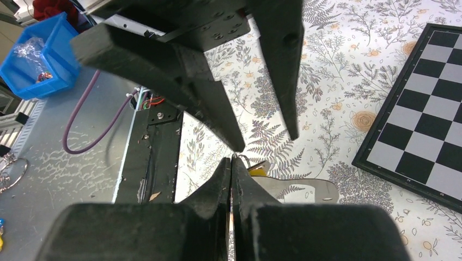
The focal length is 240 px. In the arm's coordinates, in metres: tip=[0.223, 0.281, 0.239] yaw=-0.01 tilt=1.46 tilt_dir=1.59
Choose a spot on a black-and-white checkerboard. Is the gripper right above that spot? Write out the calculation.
Black-and-white checkerboard: at (424, 130)
Going straight down, the gripper lands at: (279, 231)
Error right in the picture: about 0.220 m
Error up in the picture: about 0.116 m
Picture right, in the arm's axes = (cos(yaw), sin(yaw)) = (cos(-0.01), sin(-0.01)) = (1.000, -0.010)
Picture up, in the arm's axes = (-sin(yaw), cos(yaw)) = (0.010, 1.000)
Move = error right * picture right + error up * picture up = 0.220 * (1.000, -0.010) + 0.116 * (0.010, 1.000) = (0.221, 0.114) m
Target = tip + move = (0.223, 0.281) + (0.221, 0.114) = (0.444, 0.395) m
Length of the move = sqrt(0.221^2 + 0.114^2) = 0.249 m
Lined up (within 0.02 m)? 0.249 >= 0.02, so no
